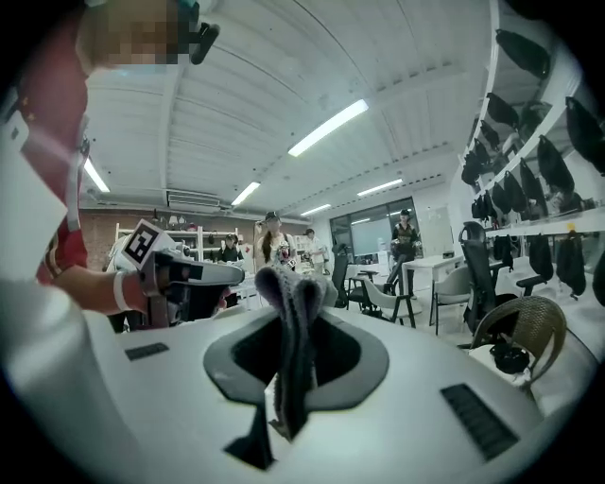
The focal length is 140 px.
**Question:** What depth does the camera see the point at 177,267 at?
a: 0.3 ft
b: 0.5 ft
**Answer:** b: 0.5 ft

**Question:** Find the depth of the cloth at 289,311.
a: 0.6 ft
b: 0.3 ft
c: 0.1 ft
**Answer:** b: 0.3 ft

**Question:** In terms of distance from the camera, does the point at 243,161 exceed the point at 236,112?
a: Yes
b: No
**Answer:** a: Yes

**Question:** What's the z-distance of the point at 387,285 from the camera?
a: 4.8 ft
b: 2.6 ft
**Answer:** a: 4.8 ft

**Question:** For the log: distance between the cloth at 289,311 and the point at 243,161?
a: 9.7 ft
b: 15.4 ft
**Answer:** a: 9.7 ft

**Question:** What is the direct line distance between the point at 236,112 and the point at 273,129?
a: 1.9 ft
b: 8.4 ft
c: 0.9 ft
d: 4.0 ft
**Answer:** a: 1.9 ft

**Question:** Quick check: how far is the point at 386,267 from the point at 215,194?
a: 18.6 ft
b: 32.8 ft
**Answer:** a: 18.6 ft

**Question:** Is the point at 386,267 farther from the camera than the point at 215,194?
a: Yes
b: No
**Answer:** a: Yes

